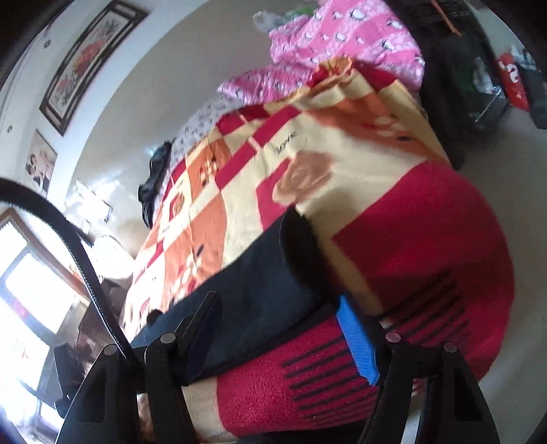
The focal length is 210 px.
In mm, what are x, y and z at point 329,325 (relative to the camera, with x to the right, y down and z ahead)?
(33, 50, 117)

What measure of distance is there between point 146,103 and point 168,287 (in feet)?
4.832

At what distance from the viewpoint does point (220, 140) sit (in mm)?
913

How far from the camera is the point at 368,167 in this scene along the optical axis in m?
0.176

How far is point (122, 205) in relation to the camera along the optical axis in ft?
4.781

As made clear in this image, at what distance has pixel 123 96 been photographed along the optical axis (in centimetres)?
100.5

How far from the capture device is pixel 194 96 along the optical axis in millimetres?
1122

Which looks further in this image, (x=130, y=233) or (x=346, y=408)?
(x=130, y=233)

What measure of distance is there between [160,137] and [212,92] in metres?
0.492

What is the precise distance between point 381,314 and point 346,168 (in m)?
0.158

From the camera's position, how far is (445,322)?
75mm

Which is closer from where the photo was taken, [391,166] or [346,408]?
[346,408]

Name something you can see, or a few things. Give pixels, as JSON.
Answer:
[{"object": "pants", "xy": [252, 294]}]

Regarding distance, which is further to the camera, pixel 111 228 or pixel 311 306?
pixel 111 228

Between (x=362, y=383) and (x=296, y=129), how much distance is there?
407 mm

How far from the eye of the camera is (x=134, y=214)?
151.8 cm

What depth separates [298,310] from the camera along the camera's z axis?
118 mm

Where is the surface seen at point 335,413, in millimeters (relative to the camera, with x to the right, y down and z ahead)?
(35, 99, 87)
